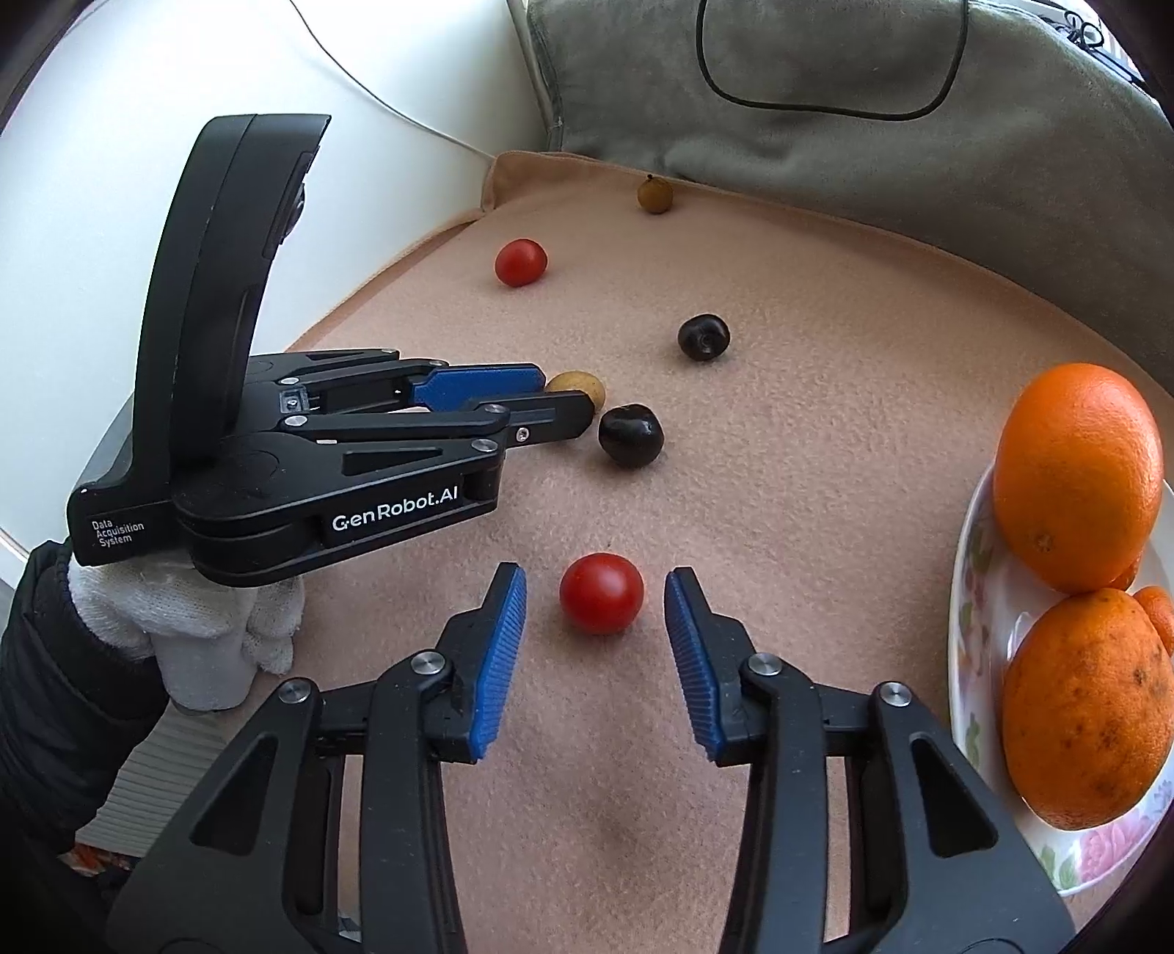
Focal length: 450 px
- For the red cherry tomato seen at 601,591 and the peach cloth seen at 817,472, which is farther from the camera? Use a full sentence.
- As for the red cherry tomato seen at 601,591 and the peach cloth seen at 817,472, the farther away is the peach cloth.
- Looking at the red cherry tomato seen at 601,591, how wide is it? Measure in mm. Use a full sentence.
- The red cherry tomato seen at 601,591 is roughly 24 mm across.
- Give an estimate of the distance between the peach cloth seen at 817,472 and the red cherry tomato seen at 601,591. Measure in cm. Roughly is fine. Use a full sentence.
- The 3D distance between the peach cloth seen at 817,472 and the red cherry tomato seen at 601,591 comes to 9 cm.
